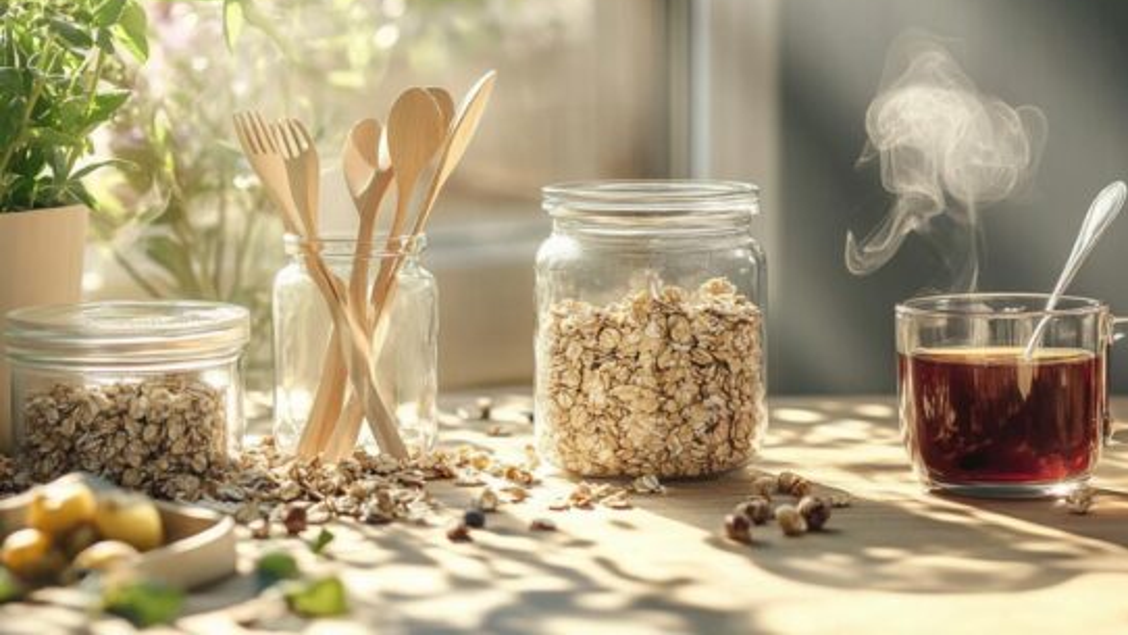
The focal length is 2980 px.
Distance between the wooden spoon at x=433, y=188 and the glass mug at x=1014, y=394 please
Measure in m.
0.28
Along the viewing direction, how far away is the wooden fork at x=342, y=311 (m)?
1.32
Which is farther out, the glass mug at x=1014, y=394 or the surface at x=404, y=26?
surface at x=404, y=26
distance from camera to the wooden spoon at x=433, y=188 (m)?
1.35
Report the depth difference of the surface at x=839, y=319 with respect to the surface at x=633, y=248. Measure in m.
0.26
depth of the surface at x=150, y=415
Measure in m.
1.25
